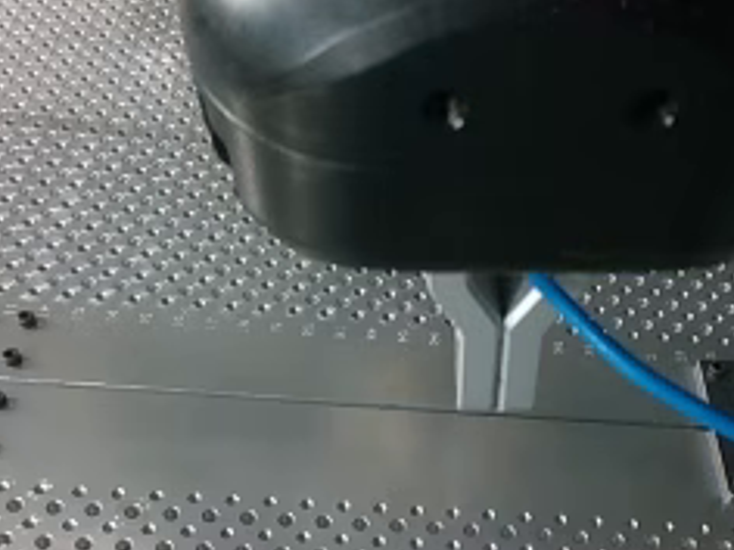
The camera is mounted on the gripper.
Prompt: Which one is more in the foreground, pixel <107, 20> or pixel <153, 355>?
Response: pixel <153, 355>

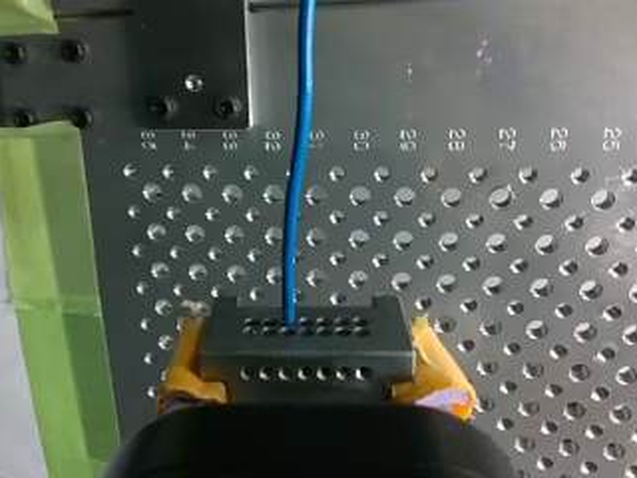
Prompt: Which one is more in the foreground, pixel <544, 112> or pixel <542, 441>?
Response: pixel <544, 112>

